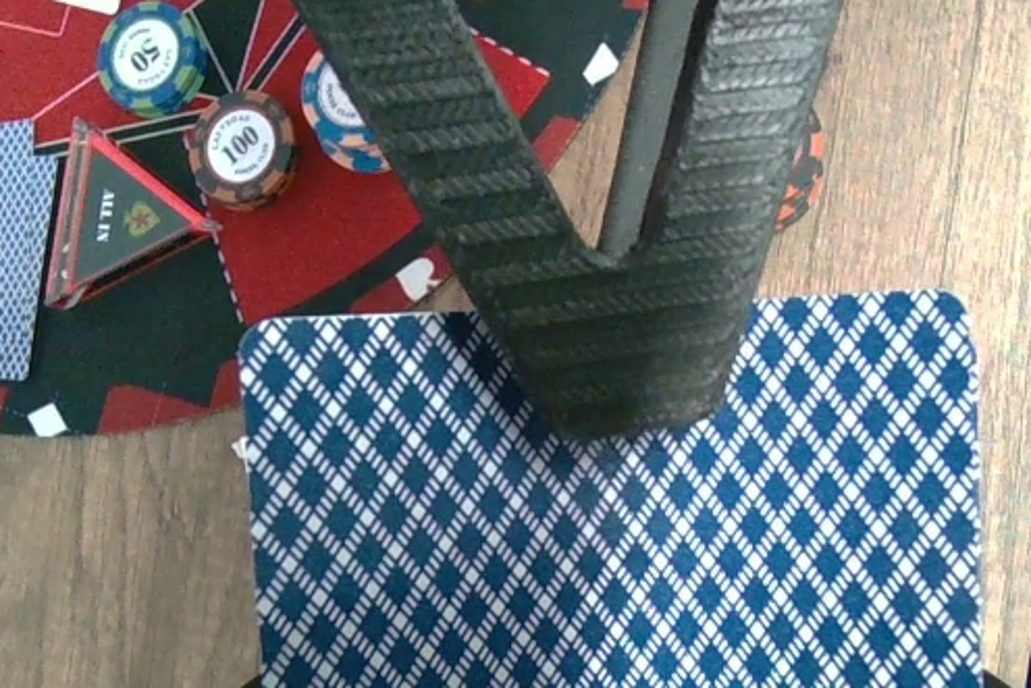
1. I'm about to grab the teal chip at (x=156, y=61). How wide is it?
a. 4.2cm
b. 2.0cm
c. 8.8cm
a
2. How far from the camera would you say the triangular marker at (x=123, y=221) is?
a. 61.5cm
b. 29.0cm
b
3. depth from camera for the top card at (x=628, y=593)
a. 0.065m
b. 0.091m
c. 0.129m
a
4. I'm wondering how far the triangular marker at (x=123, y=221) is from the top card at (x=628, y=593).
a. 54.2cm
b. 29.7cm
b
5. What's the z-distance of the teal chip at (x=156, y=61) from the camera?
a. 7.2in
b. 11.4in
b
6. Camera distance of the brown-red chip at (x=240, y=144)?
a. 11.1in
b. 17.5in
a
